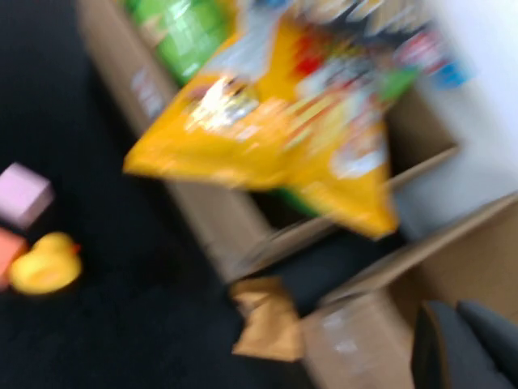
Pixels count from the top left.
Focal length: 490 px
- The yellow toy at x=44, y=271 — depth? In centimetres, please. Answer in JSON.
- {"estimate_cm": 41.0}
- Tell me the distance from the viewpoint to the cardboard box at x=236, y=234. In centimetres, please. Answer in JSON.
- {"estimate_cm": 39.9}
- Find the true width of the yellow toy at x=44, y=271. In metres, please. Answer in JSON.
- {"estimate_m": 0.040}
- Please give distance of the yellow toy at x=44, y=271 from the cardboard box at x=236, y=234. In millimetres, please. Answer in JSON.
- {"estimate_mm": 163}
